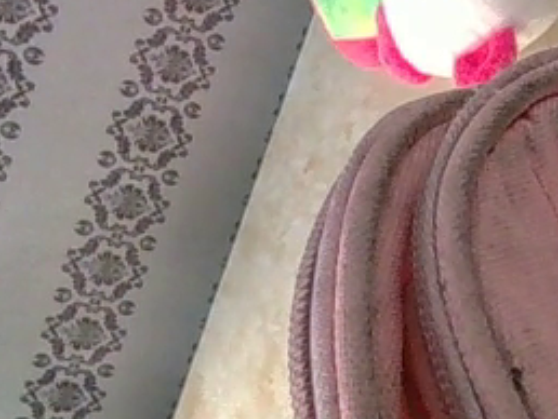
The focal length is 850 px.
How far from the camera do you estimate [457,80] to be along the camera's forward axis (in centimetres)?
41.9

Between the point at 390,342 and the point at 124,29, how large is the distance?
0.624 meters

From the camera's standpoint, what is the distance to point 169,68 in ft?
2.331

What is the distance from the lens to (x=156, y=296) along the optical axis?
2.471 feet

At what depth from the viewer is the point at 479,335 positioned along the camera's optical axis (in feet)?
0.353

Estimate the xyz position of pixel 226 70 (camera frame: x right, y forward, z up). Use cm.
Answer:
(-4.3, 73.0, 11.6)

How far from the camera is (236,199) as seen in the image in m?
0.761

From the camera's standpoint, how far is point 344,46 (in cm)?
54.7

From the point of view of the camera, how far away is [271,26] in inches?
29.02

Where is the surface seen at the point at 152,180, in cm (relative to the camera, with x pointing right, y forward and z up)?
(-10.4, 72.8, 2.3)

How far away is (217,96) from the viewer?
0.733 meters

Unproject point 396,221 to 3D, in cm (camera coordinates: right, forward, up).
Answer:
(1.6, 11.3, -0.2)

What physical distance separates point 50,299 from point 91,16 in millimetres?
230

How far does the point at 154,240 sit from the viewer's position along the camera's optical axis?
2.427 feet

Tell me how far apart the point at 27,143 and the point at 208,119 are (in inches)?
5.81
